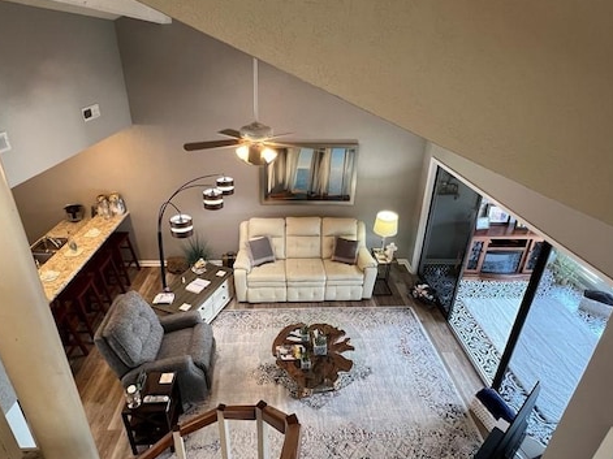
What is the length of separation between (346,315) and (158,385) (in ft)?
8.27

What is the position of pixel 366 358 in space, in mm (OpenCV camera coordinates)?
(688, 1492, 4234)

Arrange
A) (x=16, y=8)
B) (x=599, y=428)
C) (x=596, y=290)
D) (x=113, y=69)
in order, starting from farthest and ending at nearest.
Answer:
(x=113, y=69)
(x=596, y=290)
(x=16, y=8)
(x=599, y=428)

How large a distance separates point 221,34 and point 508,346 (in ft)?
12.2

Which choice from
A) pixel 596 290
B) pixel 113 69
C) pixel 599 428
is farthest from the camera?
pixel 113 69

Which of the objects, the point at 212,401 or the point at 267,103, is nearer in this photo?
the point at 212,401

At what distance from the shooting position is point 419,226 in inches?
220

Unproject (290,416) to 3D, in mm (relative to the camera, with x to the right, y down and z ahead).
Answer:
(-54, 616, 1199)

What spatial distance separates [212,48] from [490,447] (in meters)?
4.95

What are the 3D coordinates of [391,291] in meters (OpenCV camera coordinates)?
(1.24, 0.92, 5.37)

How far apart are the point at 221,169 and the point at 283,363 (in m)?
2.89

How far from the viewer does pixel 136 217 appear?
5.40m

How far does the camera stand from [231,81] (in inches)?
185

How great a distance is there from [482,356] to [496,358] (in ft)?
0.48

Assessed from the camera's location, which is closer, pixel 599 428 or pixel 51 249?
pixel 599 428

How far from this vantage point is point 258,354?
4204 millimetres

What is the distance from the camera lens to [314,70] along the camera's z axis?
0.86 meters

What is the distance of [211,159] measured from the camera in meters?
5.11

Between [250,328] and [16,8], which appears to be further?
[250,328]

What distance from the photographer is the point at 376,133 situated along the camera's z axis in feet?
16.9

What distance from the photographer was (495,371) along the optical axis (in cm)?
401

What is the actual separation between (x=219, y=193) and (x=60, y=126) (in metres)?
1.64

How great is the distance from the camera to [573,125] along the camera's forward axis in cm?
75
